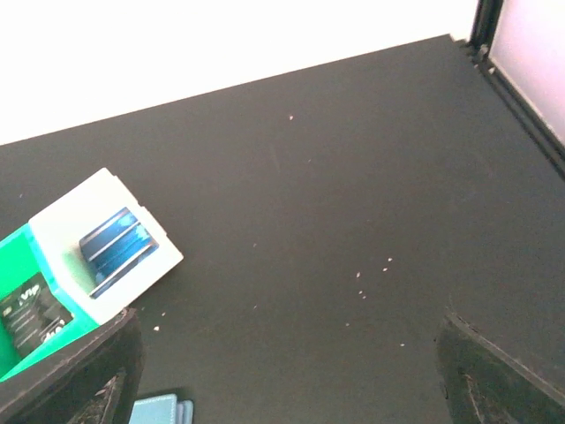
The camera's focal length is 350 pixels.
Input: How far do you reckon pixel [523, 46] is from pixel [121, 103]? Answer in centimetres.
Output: 73.6
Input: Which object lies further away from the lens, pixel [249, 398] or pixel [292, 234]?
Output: pixel [292, 234]
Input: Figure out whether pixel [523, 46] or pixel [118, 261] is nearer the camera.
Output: pixel [118, 261]
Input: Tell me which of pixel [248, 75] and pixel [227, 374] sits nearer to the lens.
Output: pixel [227, 374]
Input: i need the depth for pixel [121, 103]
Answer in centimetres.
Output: 71.5
